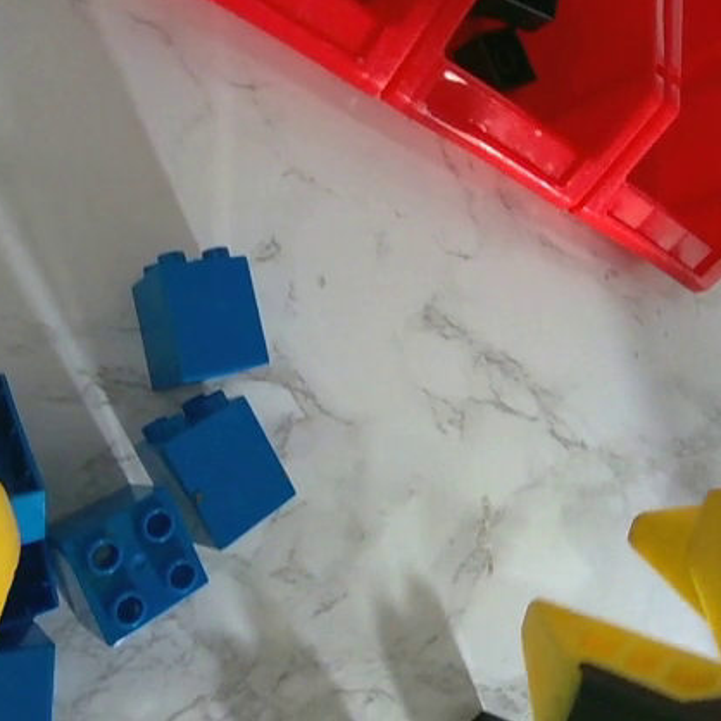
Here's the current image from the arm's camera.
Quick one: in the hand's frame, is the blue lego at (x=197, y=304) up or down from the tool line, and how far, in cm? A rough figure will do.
Down by 3 centimetres.
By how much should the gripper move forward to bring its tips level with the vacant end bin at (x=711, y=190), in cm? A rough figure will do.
Approx. 32 centimetres.
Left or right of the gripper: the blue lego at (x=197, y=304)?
Left.
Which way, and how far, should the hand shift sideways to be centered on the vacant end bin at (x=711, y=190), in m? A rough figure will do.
Right by 0.21 metres.
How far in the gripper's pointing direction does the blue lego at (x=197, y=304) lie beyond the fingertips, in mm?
Approx. 122 millimetres.
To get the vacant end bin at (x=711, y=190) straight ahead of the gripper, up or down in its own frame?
Down.
